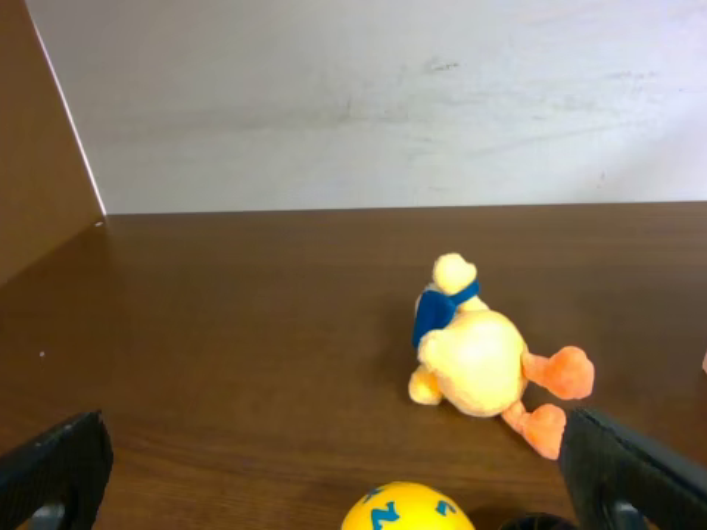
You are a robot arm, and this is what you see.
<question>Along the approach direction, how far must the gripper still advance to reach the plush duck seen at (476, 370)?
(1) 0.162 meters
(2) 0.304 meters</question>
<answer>1</answer>
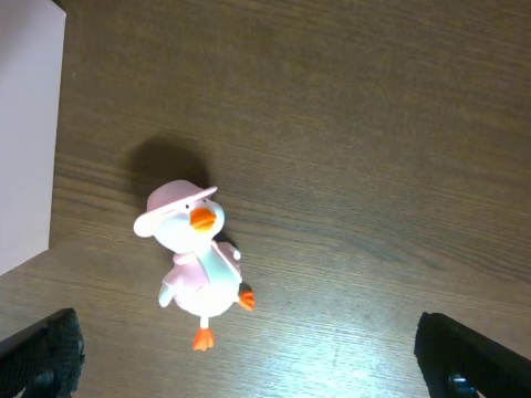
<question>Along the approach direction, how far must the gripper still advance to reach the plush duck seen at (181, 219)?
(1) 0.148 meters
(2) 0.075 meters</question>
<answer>1</answer>
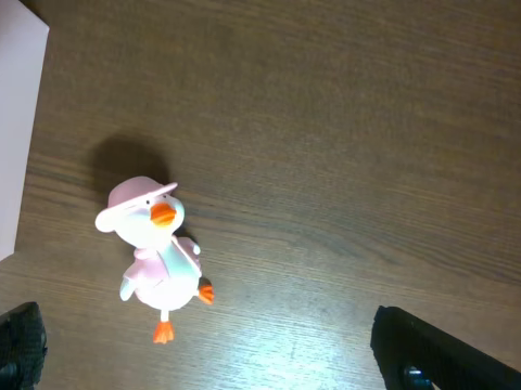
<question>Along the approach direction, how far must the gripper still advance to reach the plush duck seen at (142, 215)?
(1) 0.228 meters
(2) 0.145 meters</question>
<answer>2</answer>
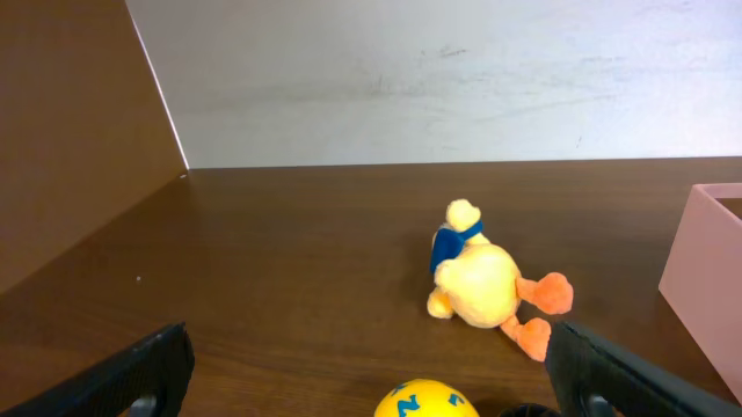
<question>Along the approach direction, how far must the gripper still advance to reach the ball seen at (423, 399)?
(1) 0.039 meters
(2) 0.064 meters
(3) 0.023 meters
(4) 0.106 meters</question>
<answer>2</answer>
